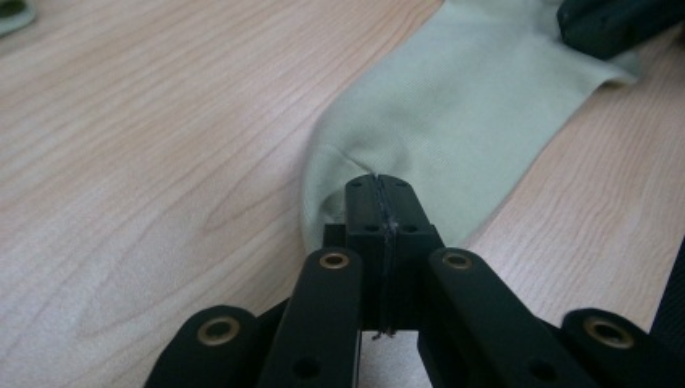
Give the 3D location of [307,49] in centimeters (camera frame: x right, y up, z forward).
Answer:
(-1.4, 5.9, 14.2)

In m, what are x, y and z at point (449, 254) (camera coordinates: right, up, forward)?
(0.022, -0.012, 0.071)

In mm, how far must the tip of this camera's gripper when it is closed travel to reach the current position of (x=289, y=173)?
30

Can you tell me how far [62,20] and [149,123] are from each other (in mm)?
57

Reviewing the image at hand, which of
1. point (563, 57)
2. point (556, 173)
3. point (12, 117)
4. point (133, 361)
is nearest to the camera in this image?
point (133, 361)

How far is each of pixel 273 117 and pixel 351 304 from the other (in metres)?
0.09

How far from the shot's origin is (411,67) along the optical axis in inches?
5.26

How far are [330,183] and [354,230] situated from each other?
28 mm

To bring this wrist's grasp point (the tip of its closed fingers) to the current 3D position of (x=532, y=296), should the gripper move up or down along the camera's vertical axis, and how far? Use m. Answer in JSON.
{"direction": "down", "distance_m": 0.025}

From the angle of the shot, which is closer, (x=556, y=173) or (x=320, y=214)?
(x=320, y=214)

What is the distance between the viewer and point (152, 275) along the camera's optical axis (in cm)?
9.7

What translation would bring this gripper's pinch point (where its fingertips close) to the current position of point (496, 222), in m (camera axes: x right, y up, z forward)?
(0.044, -0.002, 0.008)

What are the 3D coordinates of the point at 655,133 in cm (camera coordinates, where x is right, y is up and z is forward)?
(13.9, 2.7, 15.5)

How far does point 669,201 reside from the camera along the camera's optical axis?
139 millimetres

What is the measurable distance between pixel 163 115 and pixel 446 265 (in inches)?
4.07

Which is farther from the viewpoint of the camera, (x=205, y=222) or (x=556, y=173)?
(x=556, y=173)

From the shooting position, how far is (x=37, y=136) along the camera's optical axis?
0.11 meters

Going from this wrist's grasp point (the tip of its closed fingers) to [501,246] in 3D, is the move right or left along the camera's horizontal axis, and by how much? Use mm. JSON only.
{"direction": "right", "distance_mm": 44}

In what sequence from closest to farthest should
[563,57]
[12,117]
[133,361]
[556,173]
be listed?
[133,361]
[12,117]
[556,173]
[563,57]

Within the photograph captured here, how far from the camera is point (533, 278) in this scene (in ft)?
0.38

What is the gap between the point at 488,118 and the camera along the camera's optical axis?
0.455 feet

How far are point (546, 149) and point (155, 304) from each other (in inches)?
5.81

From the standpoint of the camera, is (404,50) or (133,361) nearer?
(133,361)

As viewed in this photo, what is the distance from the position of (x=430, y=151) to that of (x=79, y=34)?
0.13m

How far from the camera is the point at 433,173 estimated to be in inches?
4.75

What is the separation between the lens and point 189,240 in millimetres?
102

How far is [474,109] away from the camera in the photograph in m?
0.14
